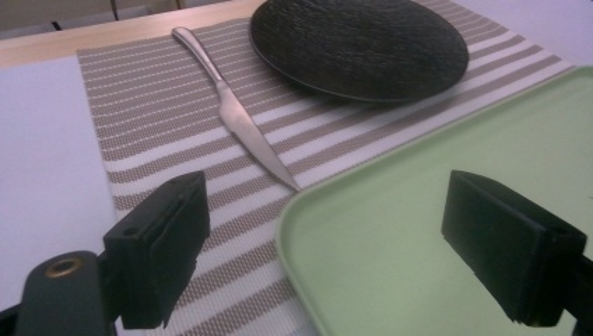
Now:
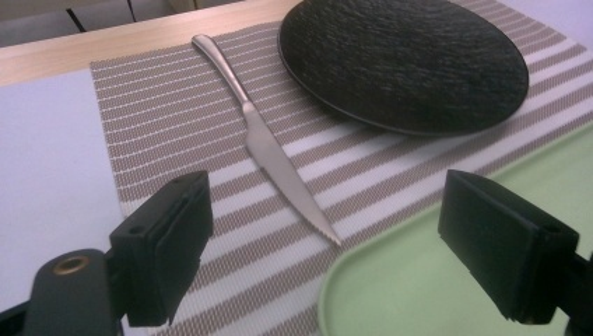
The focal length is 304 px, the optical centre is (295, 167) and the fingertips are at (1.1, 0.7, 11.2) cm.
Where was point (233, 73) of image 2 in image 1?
[209, 58]
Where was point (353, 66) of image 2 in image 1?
[317, 51]
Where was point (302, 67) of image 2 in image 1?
[270, 51]
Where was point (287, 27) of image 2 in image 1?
[257, 18]
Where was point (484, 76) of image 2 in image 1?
[432, 58]
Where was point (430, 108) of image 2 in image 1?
[383, 83]
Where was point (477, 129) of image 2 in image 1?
[423, 97]
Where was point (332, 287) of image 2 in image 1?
[289, 222]
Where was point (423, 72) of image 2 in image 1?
[379, 55]
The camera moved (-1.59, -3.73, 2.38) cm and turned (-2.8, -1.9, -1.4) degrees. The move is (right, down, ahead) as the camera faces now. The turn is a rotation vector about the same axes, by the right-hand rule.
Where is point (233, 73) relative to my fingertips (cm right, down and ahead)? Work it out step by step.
Same point in image 1: (209, 58)
Lens distortion: small
Corrected for the turn = (209, 58) rotated by (2.8, 1.9, 1.4) degrees = (221, 40)
Parallax in y = 40 − 73 = -33 px
Pixels from centre = 40 − 167 = -127 px
Depth = (focal length × move down − pixels from centre × move ahead) ÷ parallax = (304 × (-3.73) − (-127) × 2.38) ÷ (-33) = (-1133.92 − (-302.26)) ÷ (-33) = -831.66 ÷ (-33) = 25.2 cm
Right of the camera = (x − centre x) × depth ÷ focal length = (233 − 295) × 25.2 ÷ 304 = -5.1 cm
Down from the camera = (y − centre y) × depth ÷ focal length = (73 − 167) × 25.2 ÷ 304 = -7.8 cm
From the fingertips = (right, down, depth) − fingertips = (-5.1, -7.8, 25.2) − (1.1, 0.7, 11.2) = (-6.2, -8.5, 14.0) cm
Would closing now pinch that exact spot? no
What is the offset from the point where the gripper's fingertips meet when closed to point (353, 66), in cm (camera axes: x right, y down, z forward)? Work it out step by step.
Same point in image 1: (317, 51)
Lens distortion: small
Corrected for the turn = (317, 51) rotated by (2.8, 1.9, 1.4) degrees = (331, 34)
Parallax in y = 34 − 66 = -32 px
Pixels from centre = 34 − 167 = -133 px
Depth = (focal length × move down − pixels from centre × move ahead) ÷ parallax = (304 × (-3.73) − (-133) × 2.38) ÷ (-32) = (-1133.92 − (-316.54)) ÷ (-32) = -817.38 ÷ (-32) = 25.5 cm
Right of the camera = (x − centre x) × depth ÷ focal length = (353 − 295) × 25.5 ÷ 304 = 4.9 cm
Down from the camera = (y − centre y) × depth ÷ focal length = (66 − 167) × 25.5 ÷ 304 = -8.5 cm
From the fingertips = (right, down, depth) − fingertips = (4.9, -8.5, 25.5) − (1.1, 0.7, 11.2) = (3.8, -9.2, 14.3) cm
Would closing now pinch that exact spot? no
